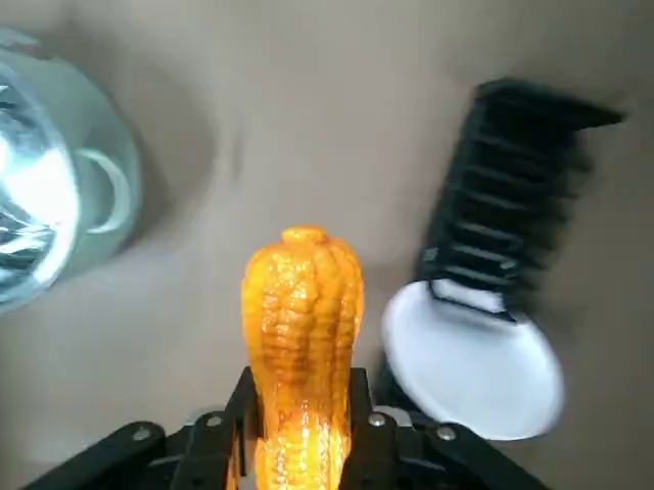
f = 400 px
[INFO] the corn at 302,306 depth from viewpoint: 131 millimeters
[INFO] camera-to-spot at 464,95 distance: 425 millimeters
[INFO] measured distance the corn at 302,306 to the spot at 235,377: 435 millimeters
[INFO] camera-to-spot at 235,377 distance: 522 millimeters
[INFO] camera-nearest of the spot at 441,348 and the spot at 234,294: the spot at 441,348
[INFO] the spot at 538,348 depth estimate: 432 millimeters
